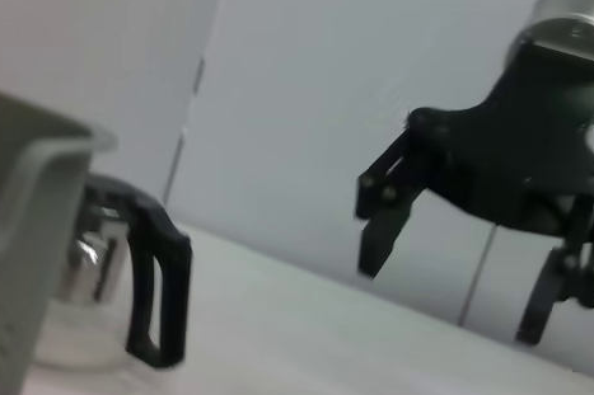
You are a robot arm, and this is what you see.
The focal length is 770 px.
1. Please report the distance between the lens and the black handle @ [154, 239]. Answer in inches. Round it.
20 in.
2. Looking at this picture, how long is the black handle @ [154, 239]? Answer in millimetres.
107 mm.
